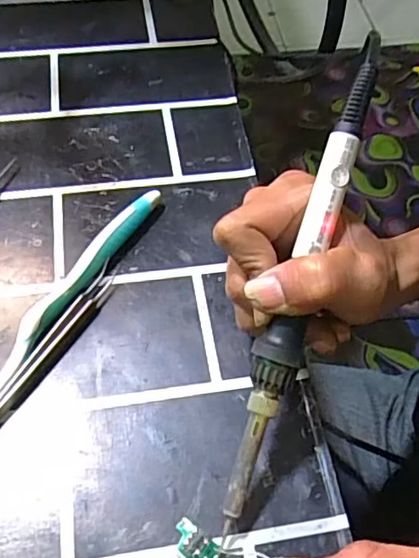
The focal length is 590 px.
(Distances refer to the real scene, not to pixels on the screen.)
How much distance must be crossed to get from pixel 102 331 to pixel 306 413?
0.112 meters

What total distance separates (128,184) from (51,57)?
14.2cm

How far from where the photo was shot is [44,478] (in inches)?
10.51

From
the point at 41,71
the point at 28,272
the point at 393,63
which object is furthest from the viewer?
the point at 393,63

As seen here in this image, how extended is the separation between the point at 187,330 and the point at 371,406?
28.0 cm

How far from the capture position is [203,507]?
0.262 m

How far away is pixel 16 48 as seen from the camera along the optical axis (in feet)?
1.414

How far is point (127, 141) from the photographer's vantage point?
1.267ft

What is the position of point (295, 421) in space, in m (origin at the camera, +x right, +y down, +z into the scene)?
(0.042, 0.069, 0.285)

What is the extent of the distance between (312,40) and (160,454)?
181.3cm

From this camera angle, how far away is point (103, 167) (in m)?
0.372

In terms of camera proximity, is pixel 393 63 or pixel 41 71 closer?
pixel 41 71

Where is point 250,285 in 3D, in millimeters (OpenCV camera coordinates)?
(17, 3, 241)

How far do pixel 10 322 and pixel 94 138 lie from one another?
14.3 cm

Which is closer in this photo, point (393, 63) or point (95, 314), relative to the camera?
point (95, 314)

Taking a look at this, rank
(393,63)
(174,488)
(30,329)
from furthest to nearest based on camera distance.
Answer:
(393,63) > (30,329) > (174,488)

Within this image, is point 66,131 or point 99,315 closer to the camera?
point 99,315

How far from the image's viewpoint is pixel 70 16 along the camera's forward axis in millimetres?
468

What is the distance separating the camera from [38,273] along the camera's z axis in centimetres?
32.6

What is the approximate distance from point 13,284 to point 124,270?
0.061m

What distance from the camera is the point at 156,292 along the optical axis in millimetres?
324

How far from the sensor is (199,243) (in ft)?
1.116

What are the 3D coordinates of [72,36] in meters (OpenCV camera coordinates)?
(-0.107, -0.190, 0.455)
